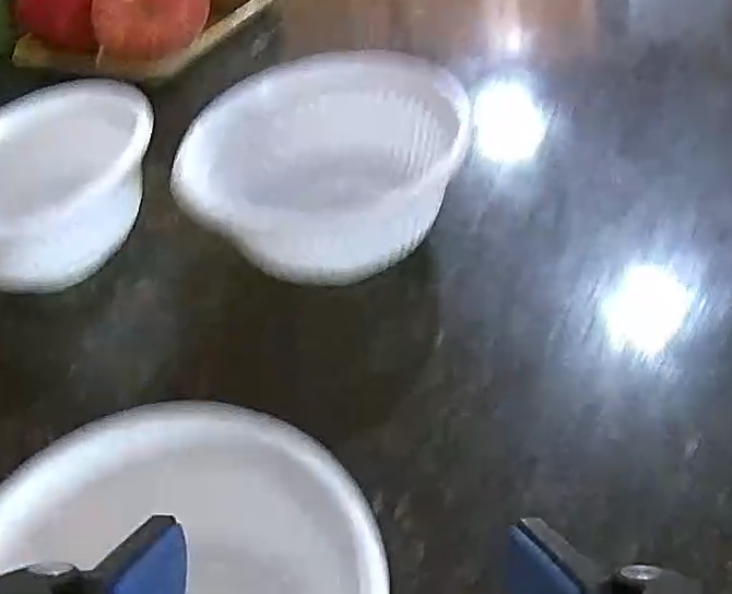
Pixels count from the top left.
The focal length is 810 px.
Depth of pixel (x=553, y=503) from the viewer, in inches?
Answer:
10.4
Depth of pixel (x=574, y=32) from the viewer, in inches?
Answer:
20.1
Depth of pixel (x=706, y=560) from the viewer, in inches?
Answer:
9.4
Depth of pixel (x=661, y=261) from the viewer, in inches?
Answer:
13.5
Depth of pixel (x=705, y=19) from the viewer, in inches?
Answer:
20.1
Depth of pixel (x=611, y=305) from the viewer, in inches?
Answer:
12.9
